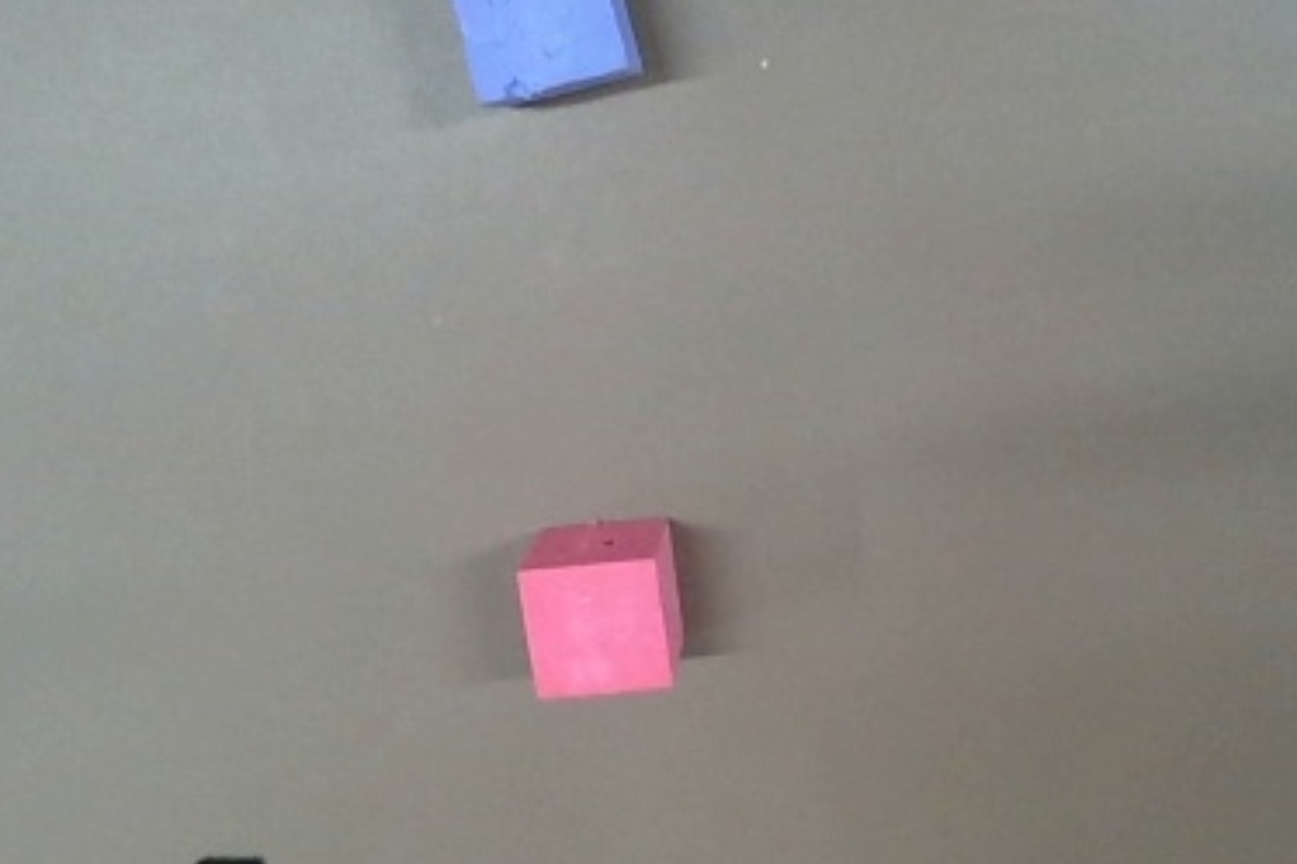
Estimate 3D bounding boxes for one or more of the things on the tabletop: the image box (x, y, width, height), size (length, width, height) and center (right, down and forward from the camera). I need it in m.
- pink cube: [517, 517, 166, 184], [0.067, 0.065, 0.057], [-0.017, 0.074, 0.602] m

